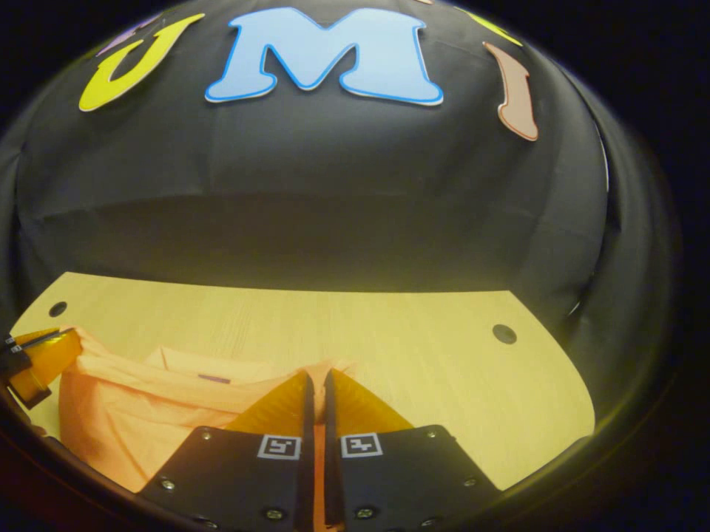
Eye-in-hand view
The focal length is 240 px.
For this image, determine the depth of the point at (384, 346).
0.284 metres

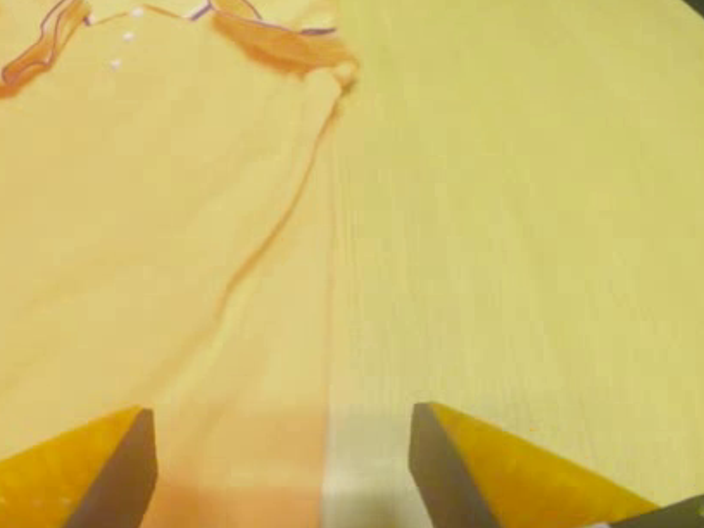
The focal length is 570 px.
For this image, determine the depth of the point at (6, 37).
0.362 metres

